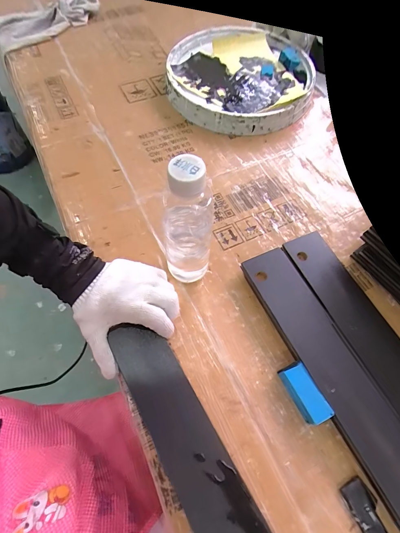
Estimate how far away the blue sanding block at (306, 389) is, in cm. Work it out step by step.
Endpoints: (289, 366), (323, 422)
Real size ≈ 7.3 cm
Apparent size = √((323 - 289)² + (422 - 366)²) = 66 px
Focal length ≈ 280 px
Depth = focal length · real size / apparent size = 280 · 7.3 / 66 = 31.0 cm
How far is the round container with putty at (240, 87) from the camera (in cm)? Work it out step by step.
Endpoints: (166, 80), (315, 80)
Real size ≈ 30.2 cm
Apparent size = 315 - 166 = 149 px
Depth = focal length · real size / apparent size = 280 · 30.2 / 149 = 56.8 cm
